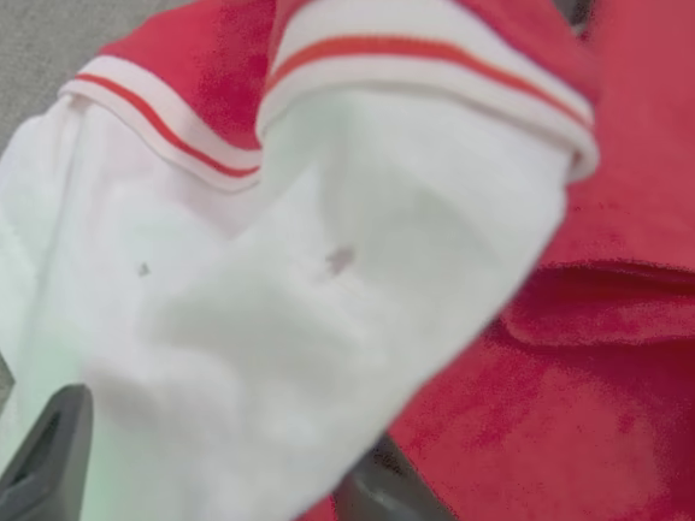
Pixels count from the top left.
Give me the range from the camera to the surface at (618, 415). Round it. 0.15 m
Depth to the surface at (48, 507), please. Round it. 0.07 m
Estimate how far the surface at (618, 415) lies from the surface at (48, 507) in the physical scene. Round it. 0.13 m
